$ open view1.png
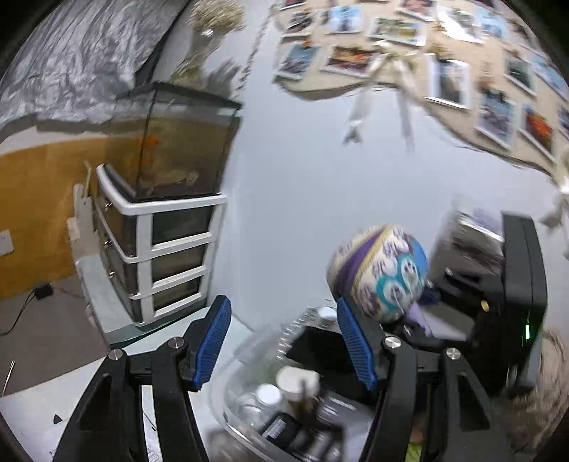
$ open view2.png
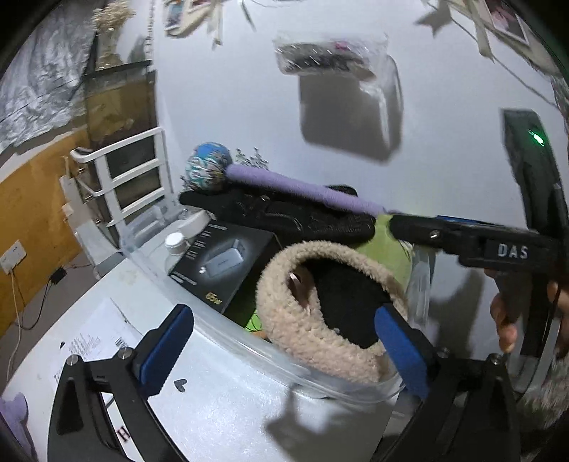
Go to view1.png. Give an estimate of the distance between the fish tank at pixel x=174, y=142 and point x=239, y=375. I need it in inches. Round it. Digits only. 14
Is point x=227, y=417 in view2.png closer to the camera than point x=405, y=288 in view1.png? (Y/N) N.
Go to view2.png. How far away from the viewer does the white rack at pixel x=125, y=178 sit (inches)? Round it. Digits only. 16
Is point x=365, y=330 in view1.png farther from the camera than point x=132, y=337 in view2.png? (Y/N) N.
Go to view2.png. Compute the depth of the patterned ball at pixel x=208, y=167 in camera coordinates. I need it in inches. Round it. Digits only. 11
